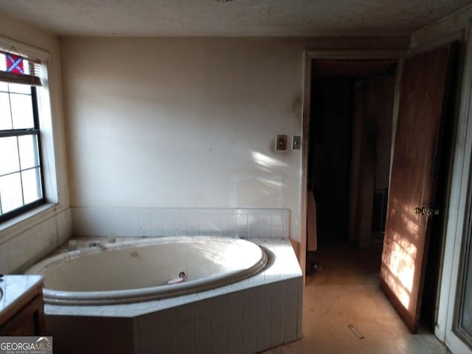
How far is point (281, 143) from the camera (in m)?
3.06
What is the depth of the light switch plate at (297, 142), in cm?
305.9
